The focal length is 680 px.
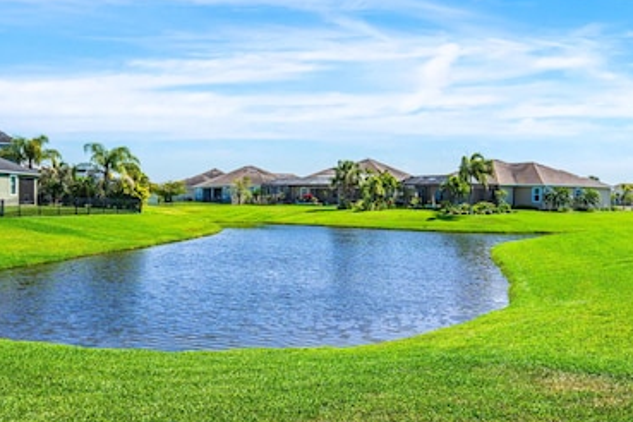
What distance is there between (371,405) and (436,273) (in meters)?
19.9

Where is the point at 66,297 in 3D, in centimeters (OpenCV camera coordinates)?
(-743, 257, 1992)

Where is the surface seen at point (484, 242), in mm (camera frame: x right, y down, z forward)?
(10456, 1996, 43198)

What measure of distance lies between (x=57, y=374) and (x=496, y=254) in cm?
2783

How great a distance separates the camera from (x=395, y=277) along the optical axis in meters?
25.9

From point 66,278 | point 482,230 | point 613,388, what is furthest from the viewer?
point 482,230

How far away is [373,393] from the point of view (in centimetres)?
799

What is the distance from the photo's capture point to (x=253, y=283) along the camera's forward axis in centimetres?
2339

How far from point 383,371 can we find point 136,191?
56.8 m

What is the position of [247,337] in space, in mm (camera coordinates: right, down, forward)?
(-1516, 2776, 14963)

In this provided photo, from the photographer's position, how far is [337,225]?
60965 millimetres

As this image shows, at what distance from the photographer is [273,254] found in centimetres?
3422

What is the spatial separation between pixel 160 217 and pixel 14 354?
45.3m

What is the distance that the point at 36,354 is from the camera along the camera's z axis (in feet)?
34.7

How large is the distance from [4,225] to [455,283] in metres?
24.5

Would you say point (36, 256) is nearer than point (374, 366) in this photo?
No

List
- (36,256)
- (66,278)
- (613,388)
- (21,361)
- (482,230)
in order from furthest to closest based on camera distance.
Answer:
1. (482,230)
2. (36,256)
3. (66,278)
4. (21,361)
5. (613,388)

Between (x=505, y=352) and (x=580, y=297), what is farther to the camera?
(x=580, y=297)

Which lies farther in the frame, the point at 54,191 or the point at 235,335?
the point at 54,191

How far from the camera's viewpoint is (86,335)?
14920 millimetres

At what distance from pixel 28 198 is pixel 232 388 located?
55514mm

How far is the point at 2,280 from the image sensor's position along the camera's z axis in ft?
76.6

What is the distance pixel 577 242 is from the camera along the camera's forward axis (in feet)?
114
